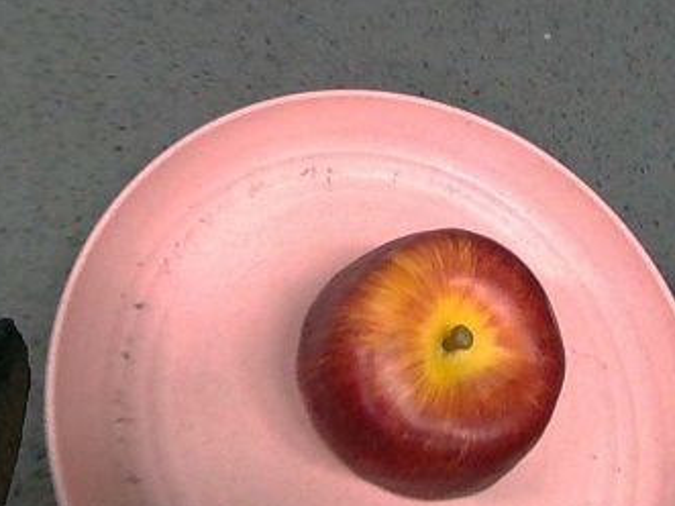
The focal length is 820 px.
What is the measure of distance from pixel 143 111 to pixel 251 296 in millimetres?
94

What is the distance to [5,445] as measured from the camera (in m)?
0.09

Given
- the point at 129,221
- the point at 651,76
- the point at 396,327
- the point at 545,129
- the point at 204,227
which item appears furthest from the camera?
the point at 651,76

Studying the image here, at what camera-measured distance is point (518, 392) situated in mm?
230

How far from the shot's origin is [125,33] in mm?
343

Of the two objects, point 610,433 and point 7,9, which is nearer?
point 610,433

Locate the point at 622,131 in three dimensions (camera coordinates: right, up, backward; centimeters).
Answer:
(13.3, 5.7, -38.7)

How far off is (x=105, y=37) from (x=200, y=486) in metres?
0.19

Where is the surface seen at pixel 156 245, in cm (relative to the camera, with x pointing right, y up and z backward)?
(-6.5, 0.3, -28.8)

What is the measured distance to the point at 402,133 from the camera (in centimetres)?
32.4

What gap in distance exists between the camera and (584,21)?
414 mm

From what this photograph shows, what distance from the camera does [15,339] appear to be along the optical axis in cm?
9.5

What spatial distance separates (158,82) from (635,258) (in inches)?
7.98

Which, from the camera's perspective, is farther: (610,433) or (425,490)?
(610,433)

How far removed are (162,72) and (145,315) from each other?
114 millimetres

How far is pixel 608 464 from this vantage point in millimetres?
300

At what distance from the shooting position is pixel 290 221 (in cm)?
31.1

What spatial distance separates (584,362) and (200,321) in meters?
0.14

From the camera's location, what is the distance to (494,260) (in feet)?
0.80

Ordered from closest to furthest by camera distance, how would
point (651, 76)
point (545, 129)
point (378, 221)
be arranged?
point (378, 221)
point (545, 129)
point (651, 76)

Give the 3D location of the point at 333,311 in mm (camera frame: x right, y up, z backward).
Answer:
(-1, -17, -238)

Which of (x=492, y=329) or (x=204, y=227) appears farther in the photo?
(x=204, y=227)

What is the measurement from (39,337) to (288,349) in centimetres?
8.7
